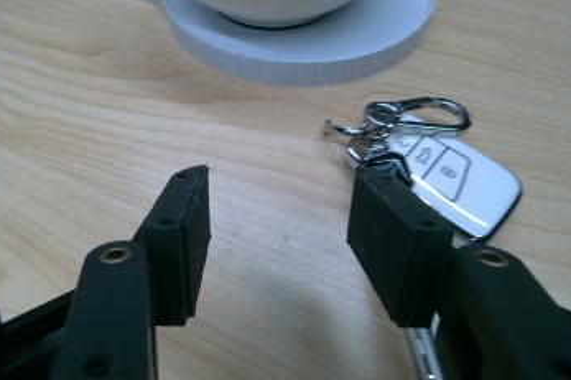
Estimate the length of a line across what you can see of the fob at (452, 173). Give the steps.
Real size ≈ 4.8 cm
Opposite edges: (408, 135), (504, 218)
Apparent size = sqrt((504 - 408)^2 + (218 - 135)^2) = 127 px
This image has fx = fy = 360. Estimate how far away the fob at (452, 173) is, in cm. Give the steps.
Depth = focal length * real size / apparent size = 360 * 4.8 / 127 = 13.6 cm
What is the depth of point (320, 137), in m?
0.171
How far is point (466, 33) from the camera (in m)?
0.214
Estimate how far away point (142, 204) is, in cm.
15.2
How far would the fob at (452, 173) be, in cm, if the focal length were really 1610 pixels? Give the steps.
Depth = focal length * real size / apparent size = 1610 * 4.8 / 127 = 60.9 cm
